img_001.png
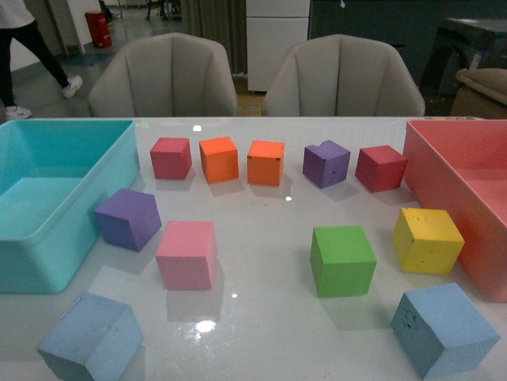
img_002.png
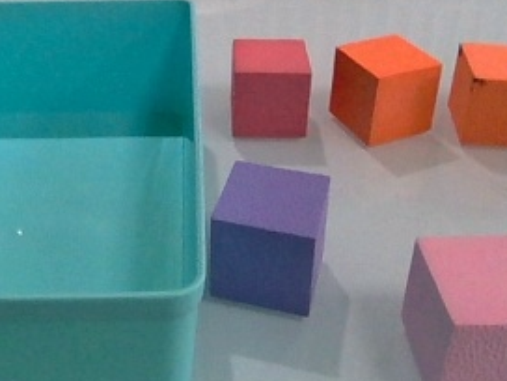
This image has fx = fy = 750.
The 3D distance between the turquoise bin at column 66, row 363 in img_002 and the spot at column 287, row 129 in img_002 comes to 30.5 cm.
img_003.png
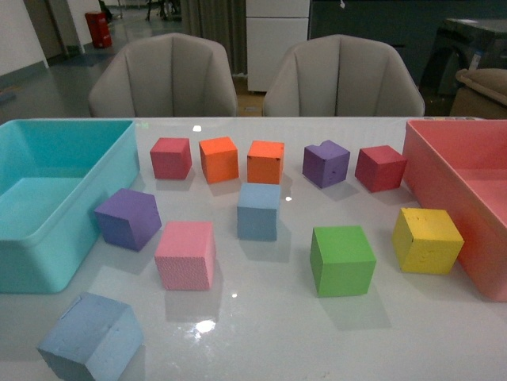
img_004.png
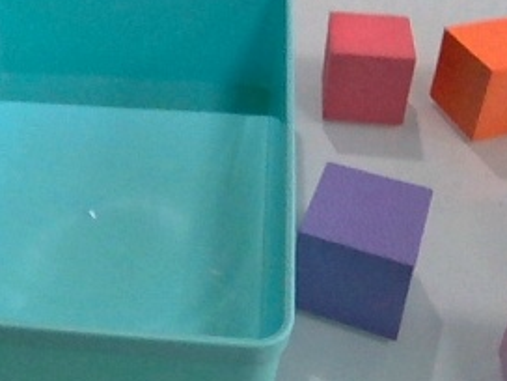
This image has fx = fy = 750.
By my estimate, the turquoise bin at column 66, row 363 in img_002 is 32.9 cm from the camera.
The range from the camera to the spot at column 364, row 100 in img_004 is 53.7 cm.
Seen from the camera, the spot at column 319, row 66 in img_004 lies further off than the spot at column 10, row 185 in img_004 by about 12.6 cm.
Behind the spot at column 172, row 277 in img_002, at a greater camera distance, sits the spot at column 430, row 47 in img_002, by 28.2 cm.
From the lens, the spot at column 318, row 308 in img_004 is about 41.4 cm away.
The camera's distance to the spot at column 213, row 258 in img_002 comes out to 42.6 cm.
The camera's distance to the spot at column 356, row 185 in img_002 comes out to 55.1 cm.
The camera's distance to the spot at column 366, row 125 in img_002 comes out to 58.1 cm.
